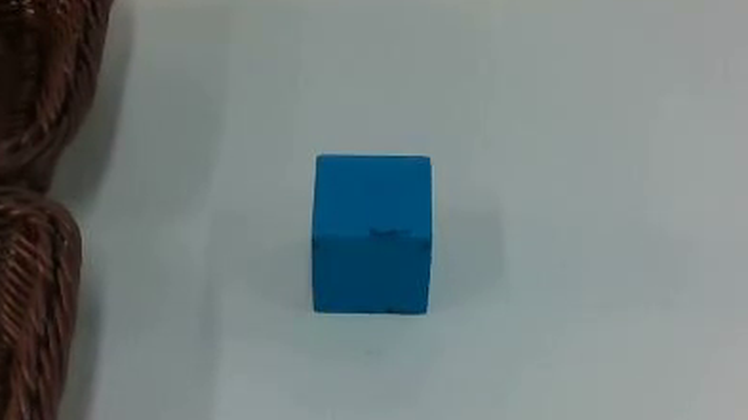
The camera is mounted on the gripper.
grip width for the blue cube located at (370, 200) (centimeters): 4.7
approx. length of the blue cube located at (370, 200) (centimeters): 6.6
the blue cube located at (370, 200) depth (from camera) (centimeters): 47.4
